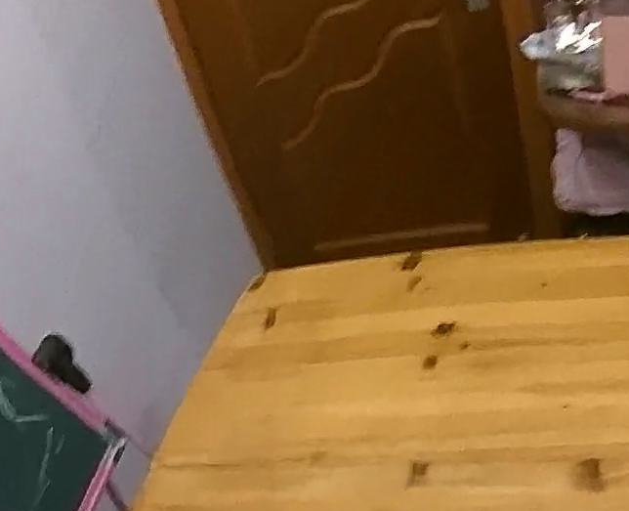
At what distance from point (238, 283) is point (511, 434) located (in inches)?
56.42

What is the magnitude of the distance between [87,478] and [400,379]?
0.516 meters

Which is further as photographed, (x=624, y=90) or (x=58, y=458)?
(x=624, y=90)

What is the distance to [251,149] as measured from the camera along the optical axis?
176.2 cm

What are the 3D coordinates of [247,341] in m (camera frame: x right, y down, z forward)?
(-0.079, 0.098, 0.699)

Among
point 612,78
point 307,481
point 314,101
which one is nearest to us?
point 307,481

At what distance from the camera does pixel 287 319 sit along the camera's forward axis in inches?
27.77

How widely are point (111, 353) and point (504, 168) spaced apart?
3.542 ft

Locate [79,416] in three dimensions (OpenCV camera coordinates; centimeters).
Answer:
(-35.7, 20.9, 82.1)

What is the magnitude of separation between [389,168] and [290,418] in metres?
1.199

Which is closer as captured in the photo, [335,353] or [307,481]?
[307,481]

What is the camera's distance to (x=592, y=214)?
113.1 cm

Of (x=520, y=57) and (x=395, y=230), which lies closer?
(x=520, y=57)

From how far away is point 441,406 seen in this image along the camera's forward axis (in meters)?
0.498

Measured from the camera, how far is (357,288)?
27.88 inches

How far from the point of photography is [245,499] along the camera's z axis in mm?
490

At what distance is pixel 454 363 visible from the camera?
54.0cm

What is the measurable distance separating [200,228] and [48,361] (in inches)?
35.24

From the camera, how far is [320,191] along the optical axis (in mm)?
1772

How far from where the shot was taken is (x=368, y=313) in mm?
659

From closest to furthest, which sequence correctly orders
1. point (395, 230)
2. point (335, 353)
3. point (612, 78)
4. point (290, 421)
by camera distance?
1. point (290, 421)
2. point (335, 353)
3. point (612, 78)
4. point (395, 230)

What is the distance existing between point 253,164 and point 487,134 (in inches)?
26.73

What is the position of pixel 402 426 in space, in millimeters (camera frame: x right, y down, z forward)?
(75, 147, 494)
